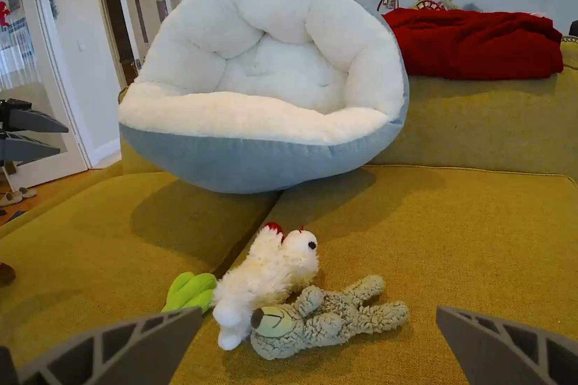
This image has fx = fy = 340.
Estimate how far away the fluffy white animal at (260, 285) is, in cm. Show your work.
Actual size ≈ 15.8 cm
Opposite edges: (218, 340), (305, 230)
Size in the image = √((305 − 218)² + (340 − 230)²) = 140 px
Depth = focal length × actual size ÷ size in the image = 340 × 15.8 ÷ 140 = 38.4 cm
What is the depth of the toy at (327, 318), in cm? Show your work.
Actual size ≈ 5.4 cm
Opposite edges: (320, 288), (334, 345)
Size in the image = √((334 − 320)² + (345 − 288)²) = 59 px
Depth = focal length × actual size ÷ size in the image = 340 × 5.4 ÷ 59 = 31.1 cm
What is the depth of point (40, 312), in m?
0.402
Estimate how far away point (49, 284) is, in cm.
45.2
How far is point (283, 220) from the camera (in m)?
0.565
